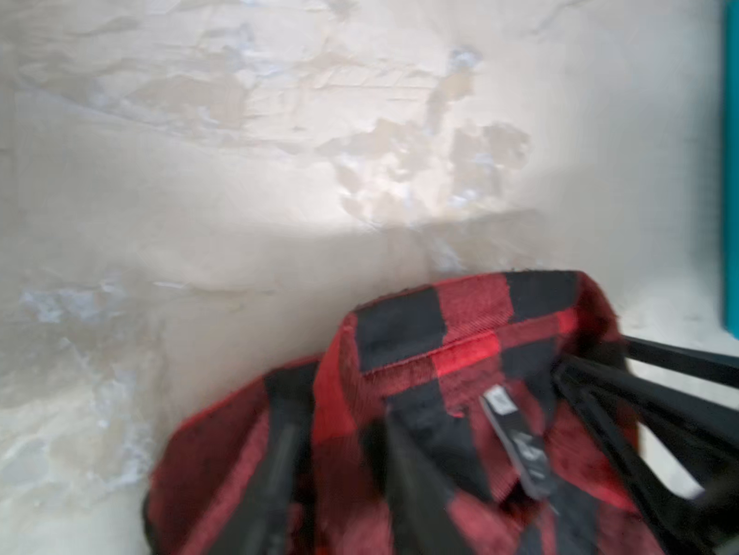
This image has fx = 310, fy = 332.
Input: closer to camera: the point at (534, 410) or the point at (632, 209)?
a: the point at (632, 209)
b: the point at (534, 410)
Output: b
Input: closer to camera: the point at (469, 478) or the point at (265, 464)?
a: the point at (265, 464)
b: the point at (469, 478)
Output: a
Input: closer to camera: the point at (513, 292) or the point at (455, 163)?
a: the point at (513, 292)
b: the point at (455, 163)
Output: a
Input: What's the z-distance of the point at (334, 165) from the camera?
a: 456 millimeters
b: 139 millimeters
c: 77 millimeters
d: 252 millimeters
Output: b
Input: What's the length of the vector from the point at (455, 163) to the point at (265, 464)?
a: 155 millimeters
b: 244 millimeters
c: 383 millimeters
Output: a
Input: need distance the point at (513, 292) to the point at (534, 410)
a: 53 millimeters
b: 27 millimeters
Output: a
